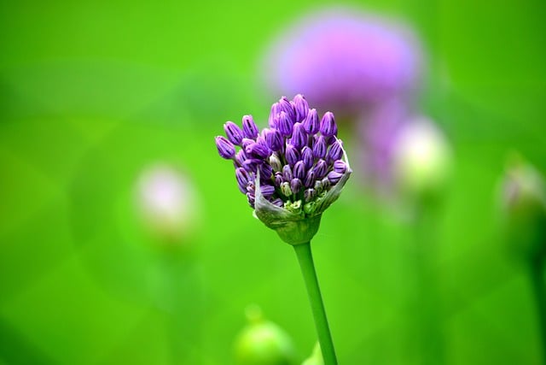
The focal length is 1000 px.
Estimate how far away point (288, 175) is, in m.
0.260
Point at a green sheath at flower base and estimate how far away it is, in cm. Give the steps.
Location: (297, 217)
Edge pixels: (264, 223), (339, 196)
Size in pixels = sqrt((339 - 264)^2 + (223 - 196)^2) = 80 px
Actual size ≈ 2.1 cm
Distance = focal length * actual size / size in pixels = 1000 * 2.1 / 80 = 26.2 cm
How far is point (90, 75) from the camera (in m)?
0.512
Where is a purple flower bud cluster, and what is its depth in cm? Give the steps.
Location: (286, 154)
Edge pixels: (219, 154), (342, 154)
Size in pixels = 342 - 219 = 123 px
Actual size ≈ 3.3 cm
Distance = focal length * actual size / size in pixels = 1000 * 3.3 / 123 = 26.8 cm
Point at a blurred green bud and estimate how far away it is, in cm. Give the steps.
Location: (421, 159)
Edge pixels: (421, 117), (422, 197)
Size in pixels = sqrt((422 - 421)^2 + (197 - 117)^2) = 80 px
Actual size ≈ 3.6 cm
Distance = focal length * actual size / size in pixels = 1000 * 3.6 / 80 = 45.0 cm
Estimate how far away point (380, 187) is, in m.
0.576
